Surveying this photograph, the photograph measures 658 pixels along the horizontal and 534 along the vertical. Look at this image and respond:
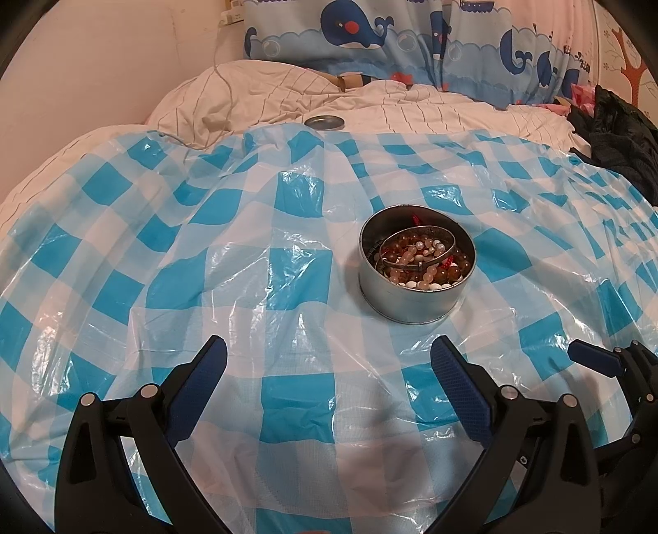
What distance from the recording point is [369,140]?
17.98 inches

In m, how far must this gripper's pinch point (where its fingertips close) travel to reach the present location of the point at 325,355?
0.051

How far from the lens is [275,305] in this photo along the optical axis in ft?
0.656

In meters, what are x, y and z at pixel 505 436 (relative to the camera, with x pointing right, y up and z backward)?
(0.047, -0.044, -0.043)

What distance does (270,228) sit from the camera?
0.747 feet

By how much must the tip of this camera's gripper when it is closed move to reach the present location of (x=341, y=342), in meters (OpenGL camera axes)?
(0.011, -0.020, -0.049)

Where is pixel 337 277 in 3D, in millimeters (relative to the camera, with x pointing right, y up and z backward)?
(9, -8, -218)

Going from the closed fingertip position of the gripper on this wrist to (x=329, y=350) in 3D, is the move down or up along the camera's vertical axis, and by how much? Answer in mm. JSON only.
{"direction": "down", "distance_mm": 24}

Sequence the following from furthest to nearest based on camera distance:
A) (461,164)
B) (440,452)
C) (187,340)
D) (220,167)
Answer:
(220,167) > (461,164) > (187,340) > (440,452)

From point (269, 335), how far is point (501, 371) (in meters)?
0.183

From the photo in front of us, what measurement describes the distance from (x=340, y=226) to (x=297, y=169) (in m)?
0.090

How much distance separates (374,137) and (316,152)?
0.243 metres

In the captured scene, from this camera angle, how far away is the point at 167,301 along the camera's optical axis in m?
0.177

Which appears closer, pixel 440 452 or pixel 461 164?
pixel 440 452

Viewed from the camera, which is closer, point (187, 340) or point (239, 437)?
point (239, 437)

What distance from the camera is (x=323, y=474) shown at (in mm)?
115

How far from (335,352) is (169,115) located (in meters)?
0.660

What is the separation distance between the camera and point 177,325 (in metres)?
0.179

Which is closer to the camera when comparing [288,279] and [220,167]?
[288,279]

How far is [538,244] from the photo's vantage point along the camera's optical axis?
19.9 centimetres

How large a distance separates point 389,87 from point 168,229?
0.828 metres

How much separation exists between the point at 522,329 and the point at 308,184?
0.262 metres

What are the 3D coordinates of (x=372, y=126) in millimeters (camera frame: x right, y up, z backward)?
(111, 346, -545)

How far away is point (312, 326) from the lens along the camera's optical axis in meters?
0.185

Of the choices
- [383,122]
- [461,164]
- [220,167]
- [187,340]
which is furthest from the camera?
[383,122]

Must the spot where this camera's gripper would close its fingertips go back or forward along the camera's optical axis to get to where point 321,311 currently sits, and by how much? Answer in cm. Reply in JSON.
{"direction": "forward", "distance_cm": 6.1}

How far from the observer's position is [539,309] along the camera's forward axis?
0.170m
